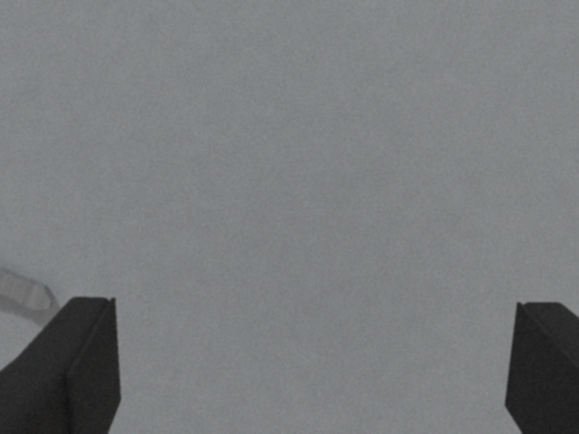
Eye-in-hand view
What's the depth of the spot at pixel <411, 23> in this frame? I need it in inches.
6 in
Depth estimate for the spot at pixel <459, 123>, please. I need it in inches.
6 in
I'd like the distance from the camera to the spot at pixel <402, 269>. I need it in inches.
7 in
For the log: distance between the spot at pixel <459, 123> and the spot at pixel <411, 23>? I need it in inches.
1 in
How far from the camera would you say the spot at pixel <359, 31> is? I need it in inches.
6 in
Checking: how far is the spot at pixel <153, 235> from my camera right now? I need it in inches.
6 in
